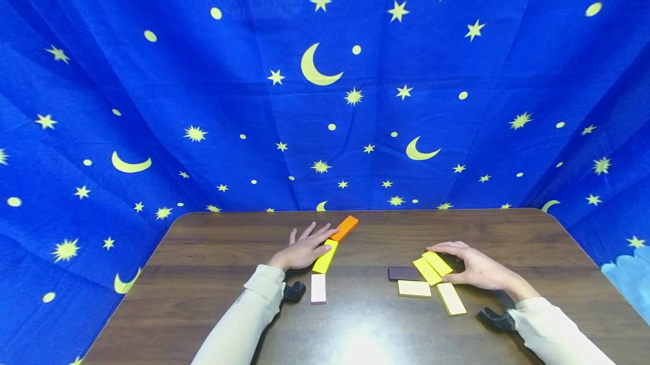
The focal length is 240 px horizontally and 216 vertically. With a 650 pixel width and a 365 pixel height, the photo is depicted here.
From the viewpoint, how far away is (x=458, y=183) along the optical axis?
56.3 centimetres

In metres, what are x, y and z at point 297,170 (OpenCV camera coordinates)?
(-0.068, -0.032, 0.560)

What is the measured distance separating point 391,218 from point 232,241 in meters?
0.414

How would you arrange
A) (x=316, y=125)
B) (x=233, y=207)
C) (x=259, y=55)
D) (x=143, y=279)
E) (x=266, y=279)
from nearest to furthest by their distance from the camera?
1. (x=259, y=55)
2. (x=266, y=279)
3. (x=316, y=125)
4. (x=143, y=279)
5. (x=233, y=207)

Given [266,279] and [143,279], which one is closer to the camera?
[266,279]

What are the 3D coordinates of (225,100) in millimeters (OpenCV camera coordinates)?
(-183, -165, 432)

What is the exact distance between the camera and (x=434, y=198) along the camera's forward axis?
0.613m

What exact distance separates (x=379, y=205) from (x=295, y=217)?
23.2 centimetres

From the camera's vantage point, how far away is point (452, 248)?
0.506 m

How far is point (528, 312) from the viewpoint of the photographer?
0.384 m

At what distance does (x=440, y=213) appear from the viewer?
640 mm

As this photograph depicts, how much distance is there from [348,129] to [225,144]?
0.857ft

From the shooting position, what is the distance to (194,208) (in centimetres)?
67.8

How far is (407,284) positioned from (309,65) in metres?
0.492

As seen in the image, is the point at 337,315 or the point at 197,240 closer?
the point at 337,315

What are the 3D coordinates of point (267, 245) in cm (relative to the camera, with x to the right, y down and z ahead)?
(-14.8, 17.4, 59.4)

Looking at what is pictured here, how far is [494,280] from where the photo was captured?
0.433m

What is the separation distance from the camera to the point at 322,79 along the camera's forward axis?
0.408m

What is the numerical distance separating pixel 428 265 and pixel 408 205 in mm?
182

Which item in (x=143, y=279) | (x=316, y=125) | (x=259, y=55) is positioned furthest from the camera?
(x=143, y=279)

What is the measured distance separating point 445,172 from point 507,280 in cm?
25.4

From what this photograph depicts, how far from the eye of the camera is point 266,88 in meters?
0.417
